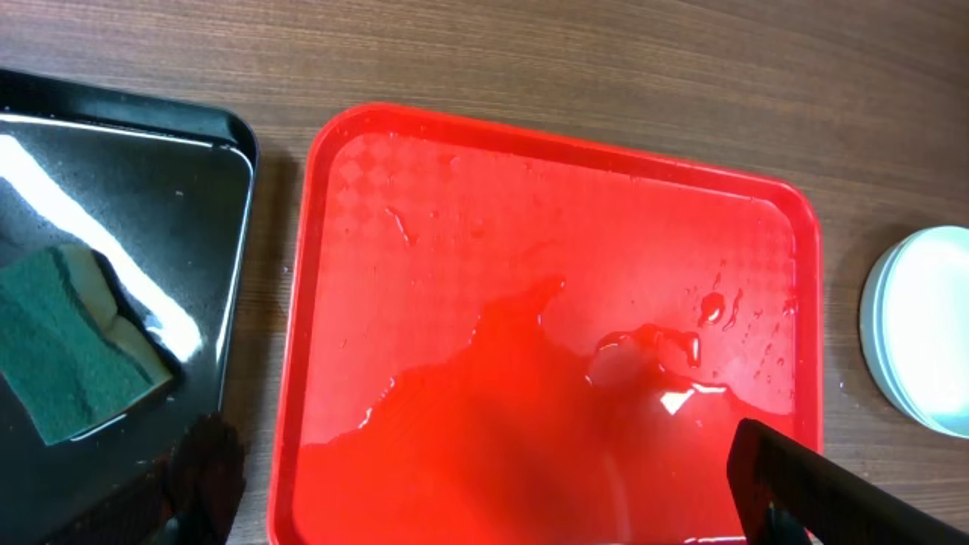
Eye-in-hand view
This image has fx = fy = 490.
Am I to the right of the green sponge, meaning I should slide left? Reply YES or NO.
YES

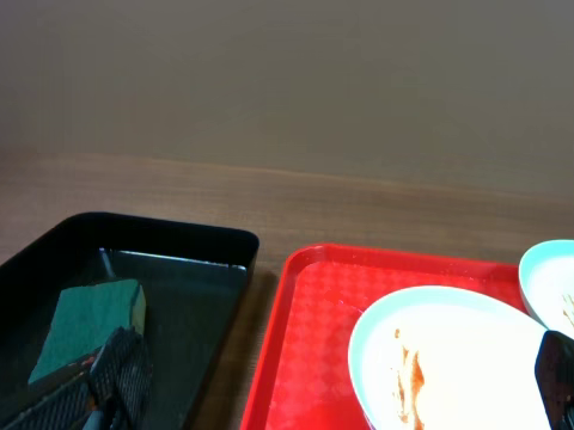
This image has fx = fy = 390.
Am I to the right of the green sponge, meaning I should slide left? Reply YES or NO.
YES

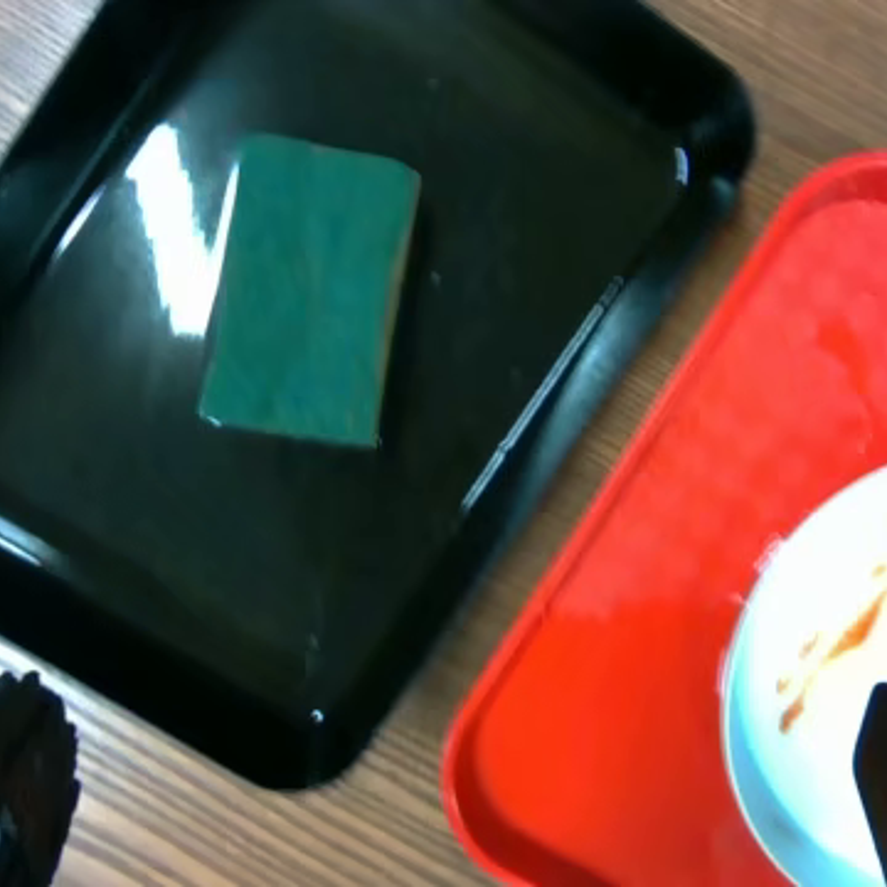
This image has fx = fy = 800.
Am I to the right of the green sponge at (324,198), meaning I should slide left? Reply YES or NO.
YES

